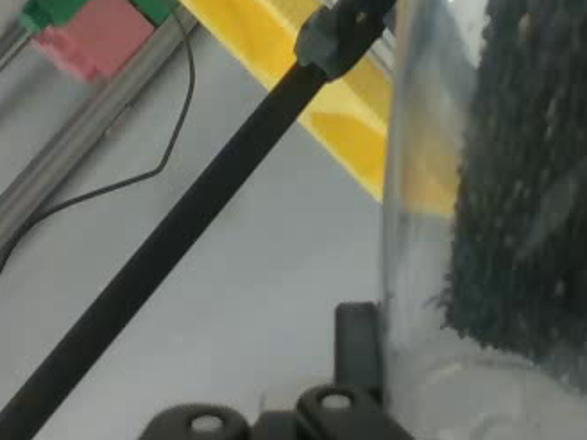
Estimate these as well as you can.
Q1. What distance separates the spot at (x=262, y=233) from the camera (m)?
A1. 1.64 meters.

Q2. Which would the camera see as farther away: the spot at (x=204, y=369) or the spot at (x=129, y=197)?
A2. The spot at (x=129, y=197).

Q3. how far apart the spot at (x=122, y=172) and the spot at (x=160, y=321)
I need it in m.
A3. 0.68 meters.

Q4. Which is at less depth: the spot at (x=154, y=111) or the spot at (x=160, y=321)?
A4. The spot at (x=160, y=321).

Q5. Compute the depth of the spot at (x=122, y=172) in camera coordinates. I need it in m.
A5. 2.29 meters.

Q6. what depth is the spot at (x=260, y=272) at
I need it in m.
A6. 1.57 meters.

Q7. Estimate the true distance between the spot at (x=262, y=233) and the spot at (x=204, y=369). I need it in m.
A7. 0.24 meters.

Q8. What's the 3D distance the spot at (x=129, y=197) to the spot at (x=260, y=272) (m)?
A8. 0.70 meters.

